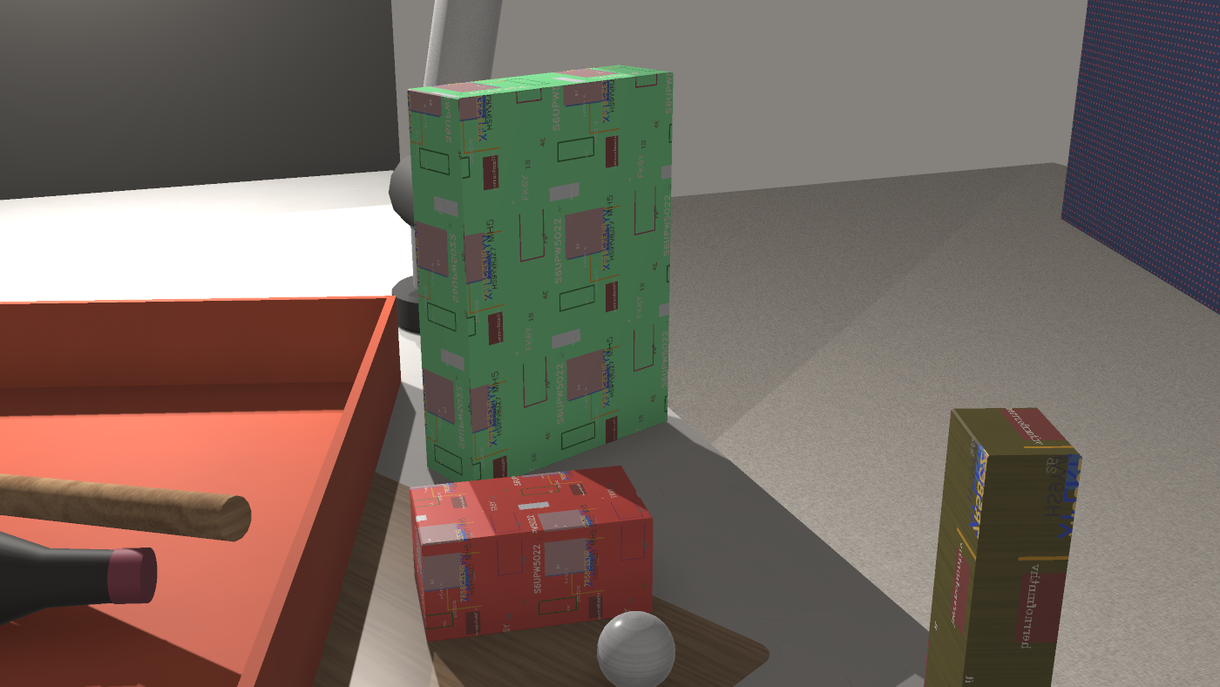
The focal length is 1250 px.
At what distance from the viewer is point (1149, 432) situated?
10.548 ft

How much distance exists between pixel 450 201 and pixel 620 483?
0.696 ft

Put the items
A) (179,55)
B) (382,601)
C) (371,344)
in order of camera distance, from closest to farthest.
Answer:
(382,601)
(371,344)
(179,55)

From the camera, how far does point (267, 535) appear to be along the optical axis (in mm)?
788

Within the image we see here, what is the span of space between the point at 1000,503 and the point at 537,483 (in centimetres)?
34.0

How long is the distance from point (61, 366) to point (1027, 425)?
32.42 inches

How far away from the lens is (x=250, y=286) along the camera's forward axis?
4.288ft

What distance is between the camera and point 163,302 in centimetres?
100.9

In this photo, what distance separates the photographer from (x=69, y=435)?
936 mm

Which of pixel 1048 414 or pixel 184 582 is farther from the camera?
pixel 1048 414

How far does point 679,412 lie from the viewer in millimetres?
3339

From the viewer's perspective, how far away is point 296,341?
3.367 feet

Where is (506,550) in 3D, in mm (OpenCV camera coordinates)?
(-55, 111, 672)

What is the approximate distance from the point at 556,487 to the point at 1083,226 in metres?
4.89

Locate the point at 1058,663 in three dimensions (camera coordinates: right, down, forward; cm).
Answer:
(80.2, 57.3, 224.2)

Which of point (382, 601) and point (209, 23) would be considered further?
point (209, 23)

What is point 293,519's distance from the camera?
809 mm

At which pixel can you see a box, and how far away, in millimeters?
(541, 264), 840 millimeters
